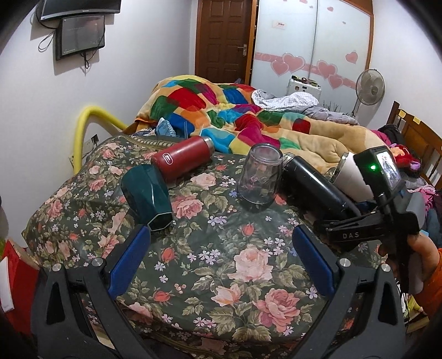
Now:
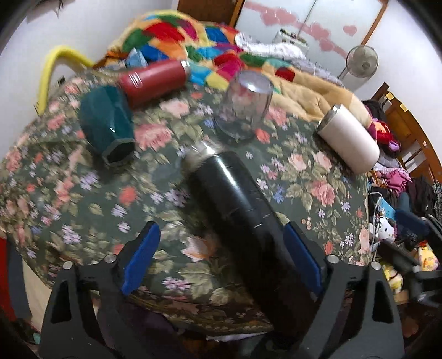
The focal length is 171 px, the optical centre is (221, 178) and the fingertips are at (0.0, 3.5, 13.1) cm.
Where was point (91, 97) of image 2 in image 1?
[131, 174]
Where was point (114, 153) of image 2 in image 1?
[156, 223]
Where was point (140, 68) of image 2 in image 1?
[169, 141]
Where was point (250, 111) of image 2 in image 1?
[266, 181]
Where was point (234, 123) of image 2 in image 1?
[254, 191]
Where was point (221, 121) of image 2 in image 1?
[243, 190]
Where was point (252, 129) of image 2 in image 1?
[270, 195]
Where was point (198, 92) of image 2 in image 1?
[222, 164]
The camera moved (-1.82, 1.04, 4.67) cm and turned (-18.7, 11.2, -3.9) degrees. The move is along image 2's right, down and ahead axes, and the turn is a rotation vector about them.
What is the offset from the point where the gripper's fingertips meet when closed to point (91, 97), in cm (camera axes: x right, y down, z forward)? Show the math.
Same point in image 1: (131, 174)
Lens distortion: too large to triangulate
Depth by eye: about 14.2 cm
Right of the camera: about -15.7 cm
Down from the camera: about -9.7 cm
From the fingertips = (right, down, depth) - fingertips = (-15.7, -9.7, 14.2) - (0.0, 3.5, 13.1) = (-15.7, -13.2, 1.1) cm
Between the fingers? no
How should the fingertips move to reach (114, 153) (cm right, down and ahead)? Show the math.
Same point in image 1: (156, 223)
Lens distortion: too large to triangulate
Depth by eye: about 15.9 cm
Right of the camera: about -11.7 cm
Down from the camera: about -2.7 cm
From the fingertips = (right, down, depth) - fingertips = (-11.7, -2.7, 15.9) - (0.0, 3.5, 13.1) = (-11.7, -6.2, 2.8) cm
Between the fingers? no
